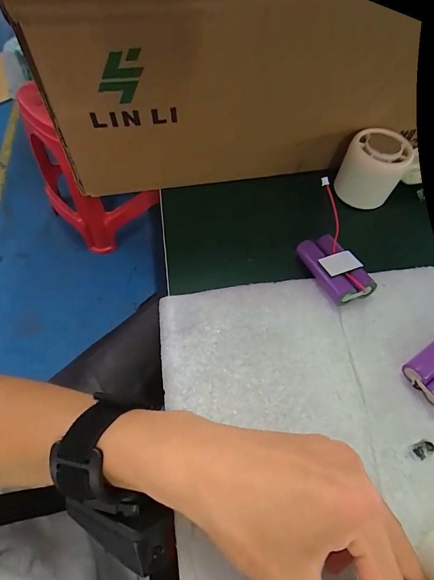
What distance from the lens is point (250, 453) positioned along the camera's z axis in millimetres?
169

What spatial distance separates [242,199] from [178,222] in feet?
0.247

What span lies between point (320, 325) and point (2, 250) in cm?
125.3

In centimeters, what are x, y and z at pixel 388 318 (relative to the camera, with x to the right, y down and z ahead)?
(13.7, 2.3, 27.3)

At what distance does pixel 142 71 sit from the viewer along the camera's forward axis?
9.58 inches

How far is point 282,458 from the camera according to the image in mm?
167

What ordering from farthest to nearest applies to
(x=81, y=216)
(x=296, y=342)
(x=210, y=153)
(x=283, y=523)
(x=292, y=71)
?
(x=81, y=216)
(x=210, y=153)
(x=292, y=71)
(x=296, y=342)
(x=283, y=523)

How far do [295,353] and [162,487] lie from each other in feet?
0.444

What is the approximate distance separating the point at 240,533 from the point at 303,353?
0.131 meters

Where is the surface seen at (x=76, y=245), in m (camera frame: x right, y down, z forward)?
(-0.500, -0.157, 1.219)

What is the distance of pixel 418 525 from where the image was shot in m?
0.205

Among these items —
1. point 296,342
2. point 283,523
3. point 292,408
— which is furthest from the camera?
point 296,342

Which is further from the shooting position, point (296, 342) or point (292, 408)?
point (296, 342)

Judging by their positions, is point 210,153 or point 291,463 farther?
point 210,153

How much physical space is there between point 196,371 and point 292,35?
295 millimetres

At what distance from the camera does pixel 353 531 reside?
14.9 centimetres

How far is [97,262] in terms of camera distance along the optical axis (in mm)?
1211

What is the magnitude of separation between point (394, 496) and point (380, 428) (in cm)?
4.0

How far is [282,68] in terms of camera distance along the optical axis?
0.336m

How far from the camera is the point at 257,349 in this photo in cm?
26.0

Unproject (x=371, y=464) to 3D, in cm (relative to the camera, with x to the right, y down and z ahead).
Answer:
(10.0, 11.3, 22.2)

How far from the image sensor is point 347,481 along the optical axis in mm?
159

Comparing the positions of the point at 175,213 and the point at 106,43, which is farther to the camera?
the point at 175,213
